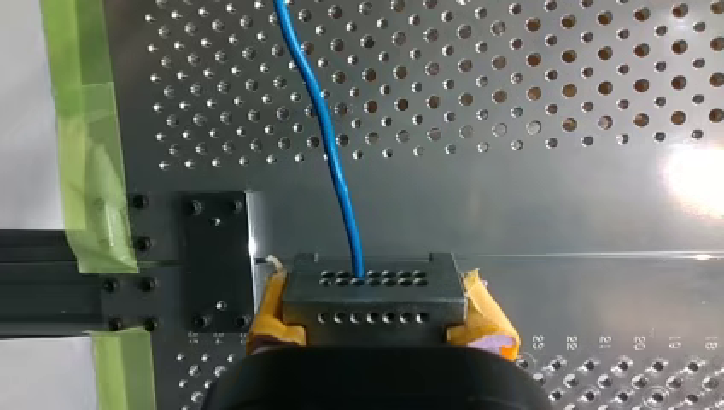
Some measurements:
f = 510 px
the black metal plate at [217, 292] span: 4 inches.
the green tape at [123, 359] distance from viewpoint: 15 inches.
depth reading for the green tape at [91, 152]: 15 inches.
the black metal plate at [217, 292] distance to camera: 14 inches.
